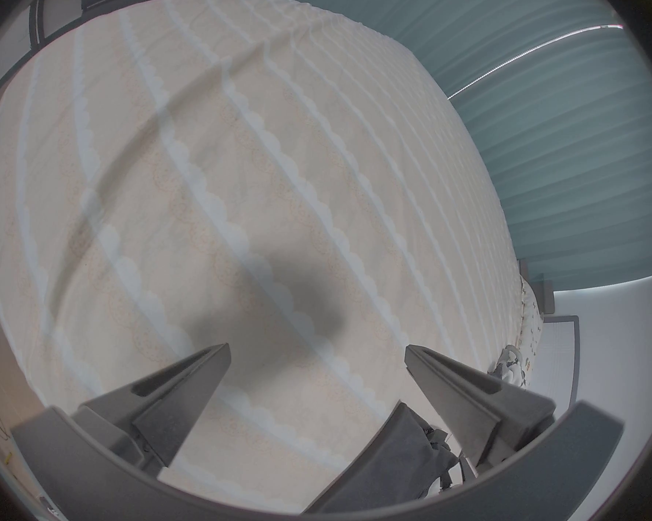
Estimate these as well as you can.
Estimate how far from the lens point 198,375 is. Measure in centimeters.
approximately 5.9 centimeters

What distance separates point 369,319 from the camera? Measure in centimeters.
approximately 18.8 centimeters

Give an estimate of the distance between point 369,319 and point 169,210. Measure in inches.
approximately 7.8 inches

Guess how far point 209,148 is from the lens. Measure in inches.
approximately 5.0 inches

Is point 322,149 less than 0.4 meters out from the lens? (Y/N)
Y

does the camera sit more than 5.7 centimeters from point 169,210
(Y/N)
Y

